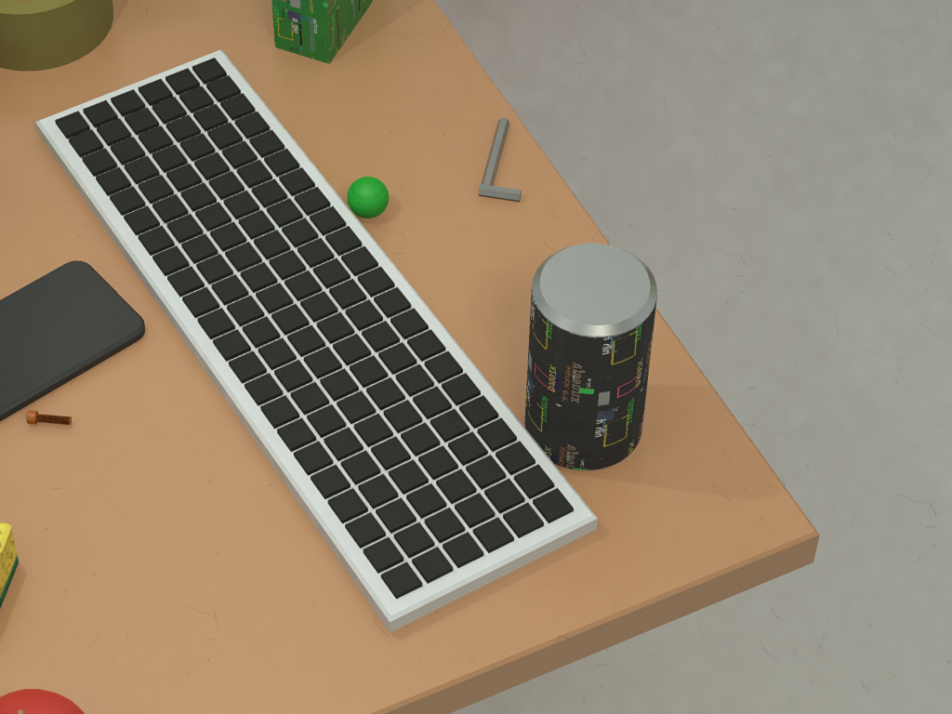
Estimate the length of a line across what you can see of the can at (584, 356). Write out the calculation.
Actual size ~ 6.5 cm
Edge pixels: (528, 351), (649, 363)
Size in pixels = sqrt((649 - 528)**2 + (363 - 351)**2) = 122 px
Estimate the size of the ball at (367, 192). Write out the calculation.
Actual size ~ 2.4 cm
Edge pixels: (367, 177), (367, 218)
Size in pixels = 218 - 177 = 41 px
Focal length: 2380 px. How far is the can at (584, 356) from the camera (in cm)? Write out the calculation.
Depth = focal length * actual size / size in pixels = 2380 * 6.5 / 122 = 126.8 cm
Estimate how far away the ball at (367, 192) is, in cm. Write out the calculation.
Depth = focal length * actual size / size in pixels = 2380 * 2.4 / 41 = 139.3 cm
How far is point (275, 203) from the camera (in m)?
1.43
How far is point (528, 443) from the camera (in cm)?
131.6
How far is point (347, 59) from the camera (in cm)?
153.5
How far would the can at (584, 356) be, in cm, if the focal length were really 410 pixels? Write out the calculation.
Depth = focal length * actual size / size in pixels = 410 * 6.5 / 122 = 21.8 cm
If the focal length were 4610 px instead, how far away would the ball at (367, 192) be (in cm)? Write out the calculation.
Depth = focal length * actual size / size in pixels = 4610 * 2.4 / 41 = 269.9 cm
